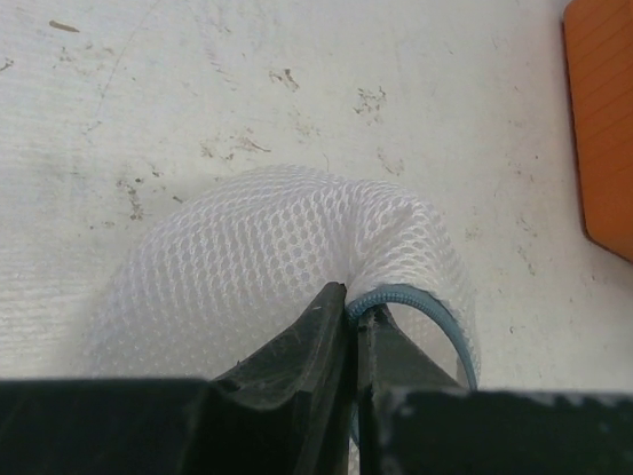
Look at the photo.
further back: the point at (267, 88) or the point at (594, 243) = the point at (594, 243)
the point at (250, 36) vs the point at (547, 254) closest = the point at (250, 36)
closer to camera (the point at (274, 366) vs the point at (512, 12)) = the point at (274, 366)
